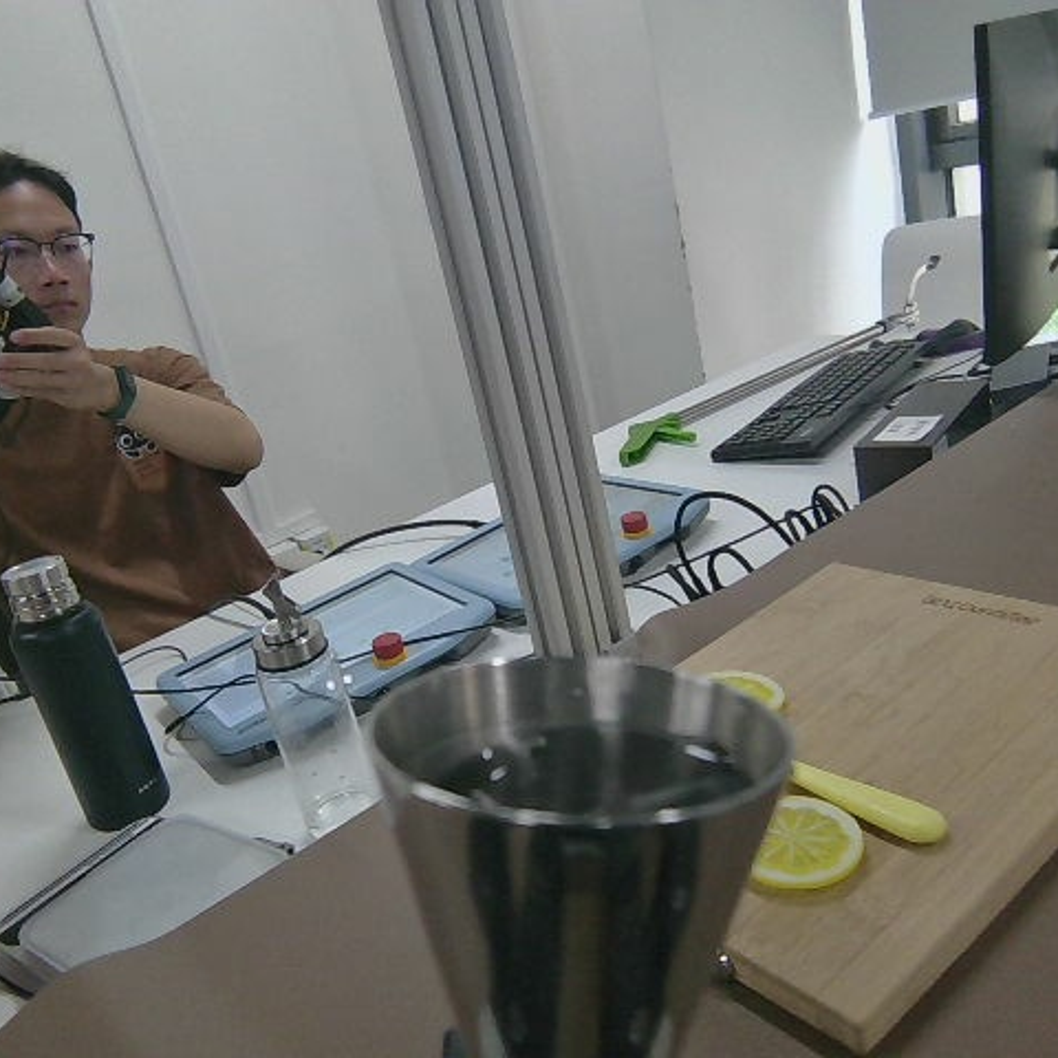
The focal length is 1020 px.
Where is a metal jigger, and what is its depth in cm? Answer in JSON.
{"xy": [651, 761], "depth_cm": 13.9}
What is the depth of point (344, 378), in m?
2.74
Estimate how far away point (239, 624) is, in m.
1.19
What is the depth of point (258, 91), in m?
2.51
